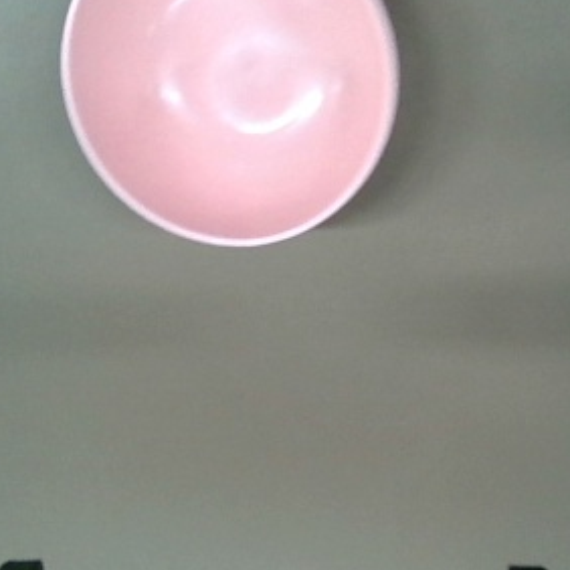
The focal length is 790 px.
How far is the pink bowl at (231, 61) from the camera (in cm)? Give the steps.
True size: about 13.8 cm
Edges: (61, 69), (397, 69)
Size in the image = 397 - 61 = 336 px
Distance from the camera = focal length * true size / size in the image = 790 * 13.8 / 336 = 32.4 cm
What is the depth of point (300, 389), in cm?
42.2
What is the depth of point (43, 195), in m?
0.398
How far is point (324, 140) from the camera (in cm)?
34.9
